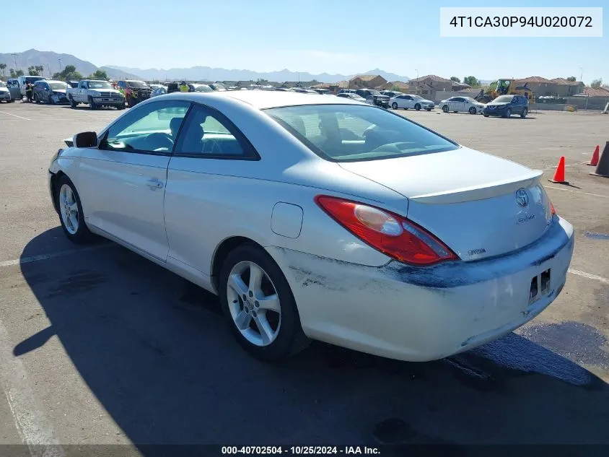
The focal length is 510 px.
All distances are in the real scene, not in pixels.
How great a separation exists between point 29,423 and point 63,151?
11.0ft

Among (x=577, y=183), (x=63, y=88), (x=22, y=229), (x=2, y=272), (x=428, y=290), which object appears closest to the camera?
(x=428, y=290)

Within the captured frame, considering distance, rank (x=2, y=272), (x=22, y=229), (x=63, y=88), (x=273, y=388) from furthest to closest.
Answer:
(x=63, y=88)
(x=22, y=229)
(x=2, y=272)
(x=273, y=388)

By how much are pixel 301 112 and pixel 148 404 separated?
6.83 feet

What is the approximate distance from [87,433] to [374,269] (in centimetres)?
166

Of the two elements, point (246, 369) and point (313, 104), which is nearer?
point (246, 369)

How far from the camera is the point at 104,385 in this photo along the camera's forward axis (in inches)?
115

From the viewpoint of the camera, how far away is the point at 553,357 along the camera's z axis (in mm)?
3364

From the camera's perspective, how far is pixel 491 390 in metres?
2.98

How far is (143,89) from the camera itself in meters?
37.1

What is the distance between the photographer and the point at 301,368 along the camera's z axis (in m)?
3.15

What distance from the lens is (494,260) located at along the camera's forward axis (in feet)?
8.51

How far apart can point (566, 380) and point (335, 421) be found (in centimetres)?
151

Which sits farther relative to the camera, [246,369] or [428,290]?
[246,369]

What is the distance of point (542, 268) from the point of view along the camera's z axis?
9.10 ft

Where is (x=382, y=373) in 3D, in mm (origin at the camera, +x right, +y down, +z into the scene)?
(478, 894, 3119)

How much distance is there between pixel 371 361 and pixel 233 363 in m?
0.88

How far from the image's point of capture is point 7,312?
3.79 meters

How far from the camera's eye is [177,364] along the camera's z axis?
3.16 metres

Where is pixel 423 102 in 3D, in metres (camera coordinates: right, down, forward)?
(10.44, -11.04, 44.23)

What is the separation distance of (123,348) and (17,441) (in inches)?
35.9

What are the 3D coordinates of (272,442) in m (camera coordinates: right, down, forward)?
(-0.16, 1.06, 2.51)
